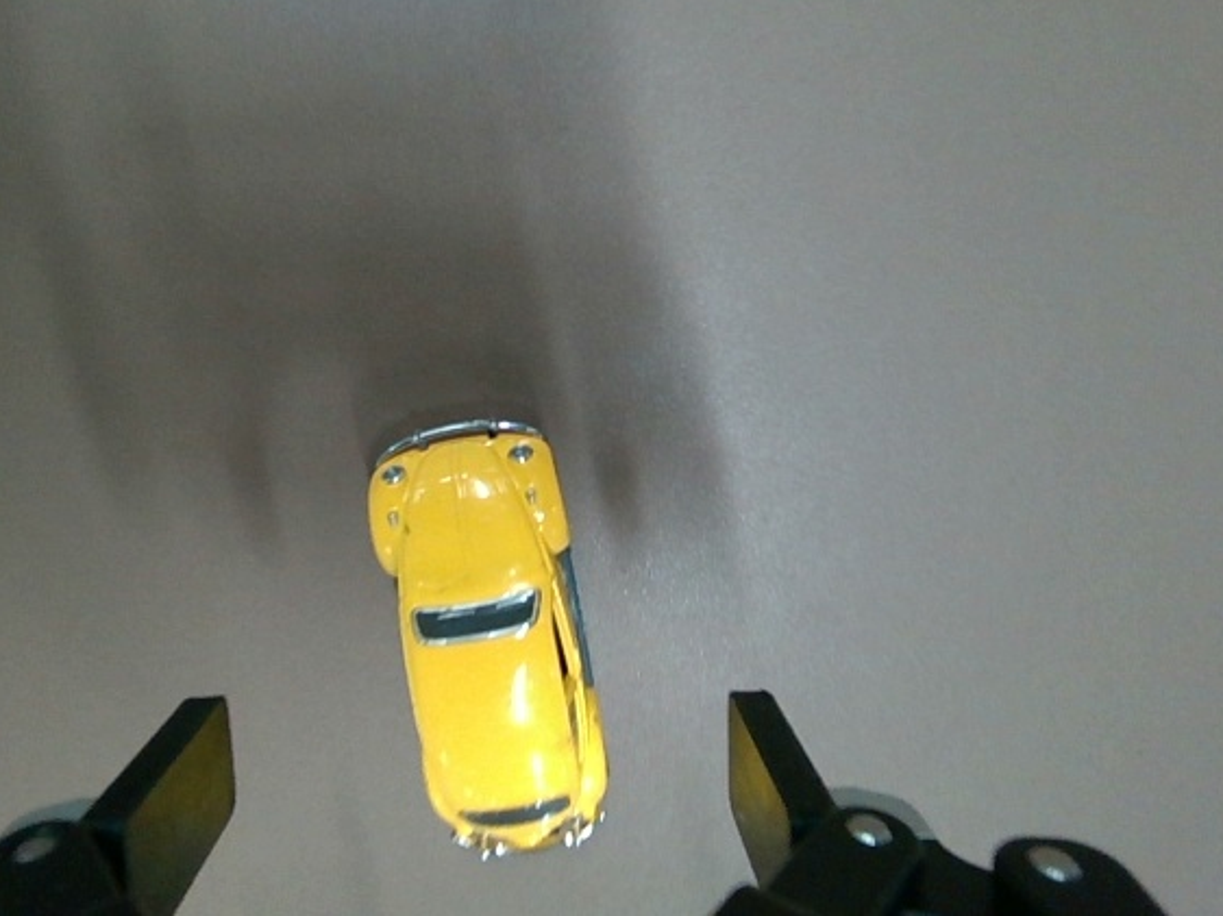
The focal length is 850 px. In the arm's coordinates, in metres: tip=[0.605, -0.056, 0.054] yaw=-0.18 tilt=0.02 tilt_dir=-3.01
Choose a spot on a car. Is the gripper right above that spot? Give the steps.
Car: pixel (479, 640)
Spot straight below the gripper: (488, 672)
Gap right in the picture ≈ -0.001 m
Gap up in the picture ≈ 0.007 m
Picture right, in the arm's axes = (cos(yaw), sin(yaw)) = (cos(-0.18), sin(-0.18)) = (0.984, -0.179)
Picture up, in the arm's axes = (-sin(yaw), cos(yaw)) = (0.179, 0.984)
Move = gap right · picture right + gap up · picture up = -0.001 · (0.984, -0.179) + 0.007 · (0.179, 0.984) = (0.000, 0.007) m
Target = tip + move = (0.605, -0.056) + (0.000, 0.007) = (0.605, -0.049) m
Distance to move = √(0.000² + 0.007²) = 0.007 m
Lined up (within 0.02 m)? 0.007 < 0.02, so yes
